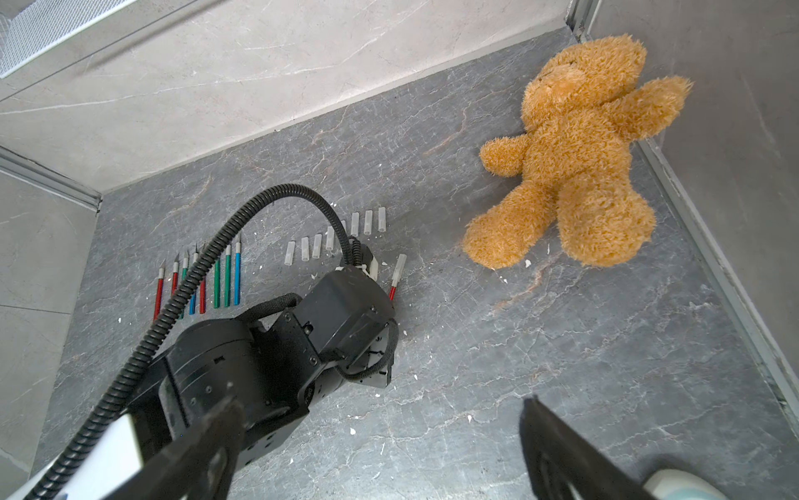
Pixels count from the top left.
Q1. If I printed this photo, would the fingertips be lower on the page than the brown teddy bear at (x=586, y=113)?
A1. Yes.

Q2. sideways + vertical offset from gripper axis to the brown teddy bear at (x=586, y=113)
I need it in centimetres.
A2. 24.7 centimetres right, then 7.5 centimetres up.

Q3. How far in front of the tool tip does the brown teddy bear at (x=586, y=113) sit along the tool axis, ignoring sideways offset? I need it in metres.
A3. 0.317 metres.

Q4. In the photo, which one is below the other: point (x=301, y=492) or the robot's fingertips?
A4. Point (x=301, y=492).

